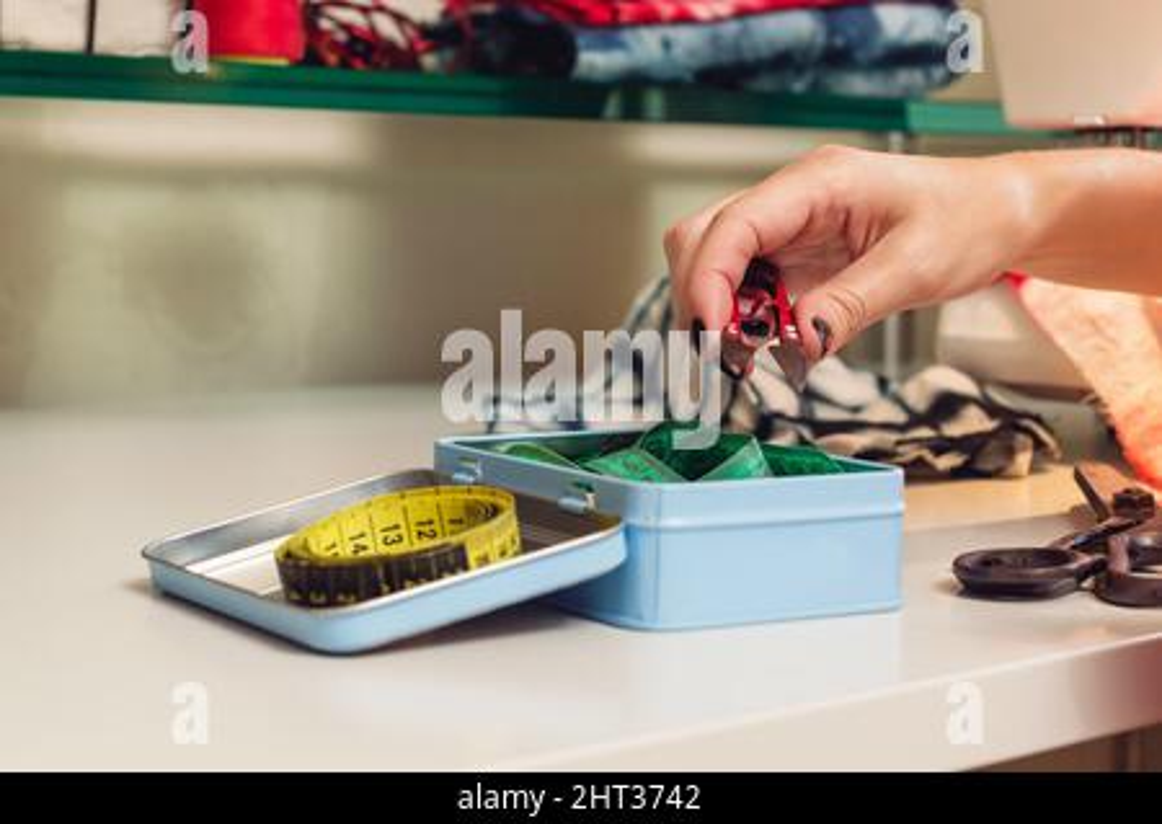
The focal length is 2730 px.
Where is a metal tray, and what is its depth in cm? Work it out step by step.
Location: (391, 616)
Edges: (153, 579), (623, 559)
Apparent span = sqrt((623 - 153)**2 + (579 - 559)**2) = 470 px
Real span ~ 13.9 cm
Distance from the camera = focal length * real span / apparent span = 2730 * 13.9 / 470 = 80.7 cm
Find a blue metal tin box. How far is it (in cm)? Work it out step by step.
Location: (716, 535)
Edges: (437, 468), (897, 566)
Apparent span = sqrt((897 - 437)**2 + (566 - 468)**2) = 470 px
Real span ~ 14.3 cm
Distance from the camera = focal length * real span / apparent span = 2730 * 14.3 / 470 = 83.1 cm
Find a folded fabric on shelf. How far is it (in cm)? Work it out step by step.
Location: (827, 412)
Edges: (491, 401), (1054, 437)
Apparent span = sqrt((1054 - 491)**2 + (437 - 401)**2) = 564 px
Real span ~ 24.2 cm
Distance from the camera = focal length * real span / apparent span = 2730 * 24.2 / 564 = 117.1 cm
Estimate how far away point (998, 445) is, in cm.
113.1
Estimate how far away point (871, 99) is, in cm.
155.7
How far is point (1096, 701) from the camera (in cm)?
79.1
